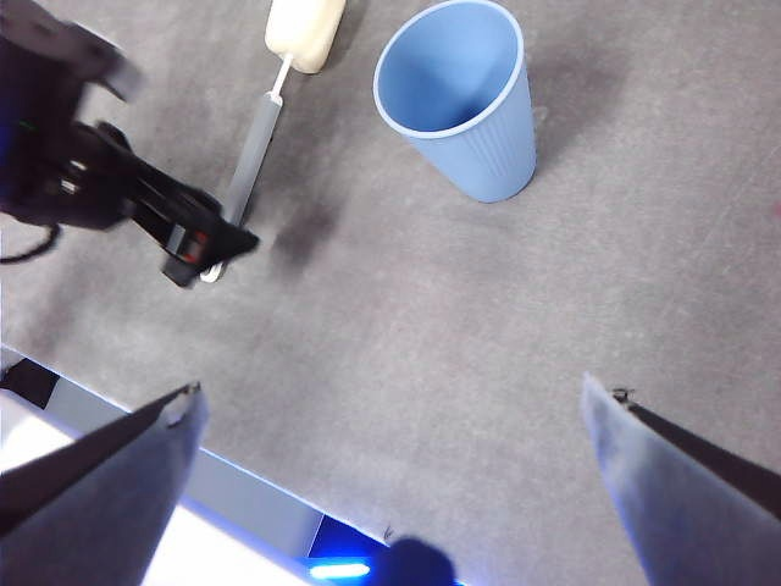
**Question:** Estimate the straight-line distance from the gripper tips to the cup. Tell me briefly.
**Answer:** The cup is located 0.274 m from the end effector's fingertips.

